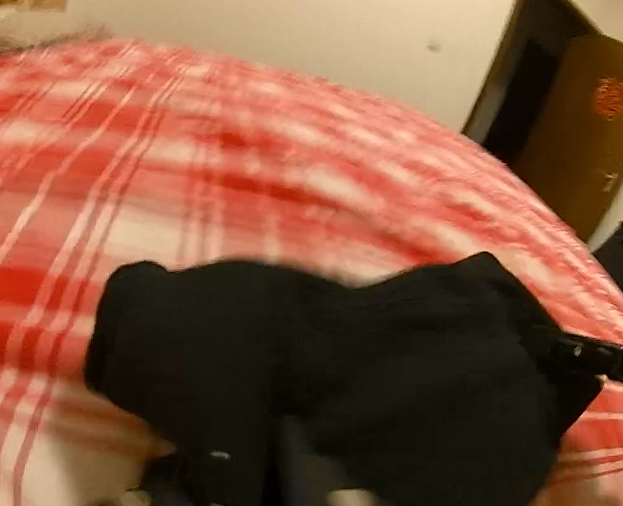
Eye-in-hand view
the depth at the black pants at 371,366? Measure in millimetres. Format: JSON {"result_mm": 155}
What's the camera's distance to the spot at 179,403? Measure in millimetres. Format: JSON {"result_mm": 94}
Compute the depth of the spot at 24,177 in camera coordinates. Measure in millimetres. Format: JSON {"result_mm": 223}
